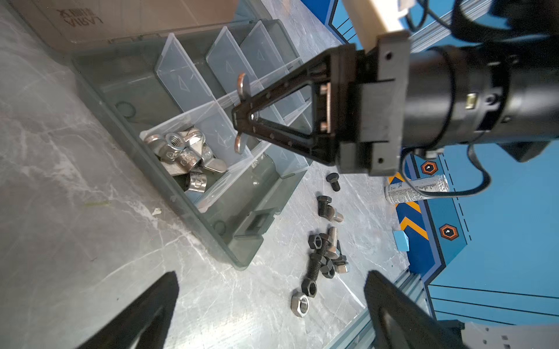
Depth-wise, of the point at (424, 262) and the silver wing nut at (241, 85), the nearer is the silver wing nut at (241, 85).
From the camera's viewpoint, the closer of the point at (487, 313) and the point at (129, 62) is the point at (129, 62).
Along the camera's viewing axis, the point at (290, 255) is 28.2 cm out.
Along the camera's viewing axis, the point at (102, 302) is 14.4 cm out.
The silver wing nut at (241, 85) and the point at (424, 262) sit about 80.9 cm from each other.
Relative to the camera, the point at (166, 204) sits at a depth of 18.8 cm.
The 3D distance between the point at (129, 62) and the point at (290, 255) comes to 27.5 cm.
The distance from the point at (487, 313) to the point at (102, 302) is 87.4 cm.
